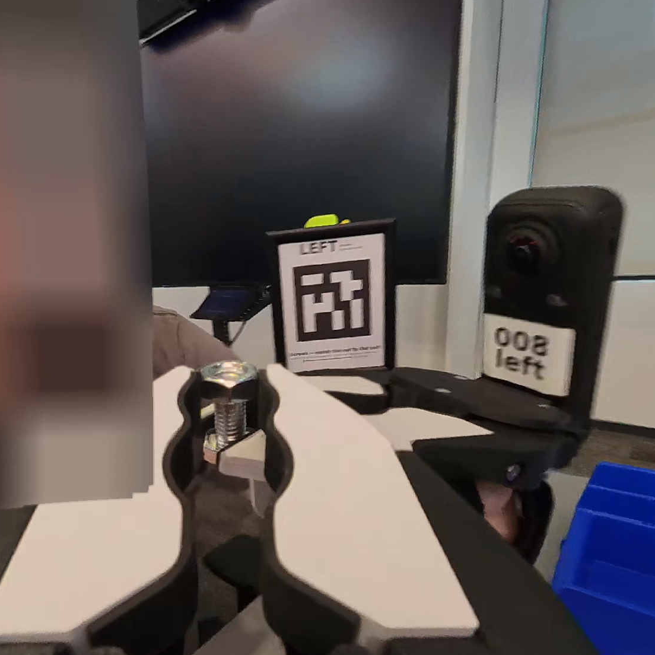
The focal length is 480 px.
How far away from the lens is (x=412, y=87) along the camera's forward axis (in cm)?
147.7

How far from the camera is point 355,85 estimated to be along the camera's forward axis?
156.0cm

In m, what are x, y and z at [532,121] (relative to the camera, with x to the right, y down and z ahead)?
(0.917, -0.942, 2.727)

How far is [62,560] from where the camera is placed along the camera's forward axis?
62 millimetres

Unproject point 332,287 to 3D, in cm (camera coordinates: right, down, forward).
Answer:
(-0.6, -6.7, 99.1)

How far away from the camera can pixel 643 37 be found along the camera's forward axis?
101.35 inches

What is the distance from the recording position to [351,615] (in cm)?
6.2

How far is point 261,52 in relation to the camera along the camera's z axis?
5.597ft

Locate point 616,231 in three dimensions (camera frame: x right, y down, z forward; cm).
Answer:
(9.9, -3.0, 20.4)

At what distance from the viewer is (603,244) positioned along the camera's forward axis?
0.200 m

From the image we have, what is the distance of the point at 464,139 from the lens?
2551 millimetres

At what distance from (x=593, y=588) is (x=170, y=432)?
500 mm

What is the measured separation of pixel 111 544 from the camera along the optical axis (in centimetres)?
6.6
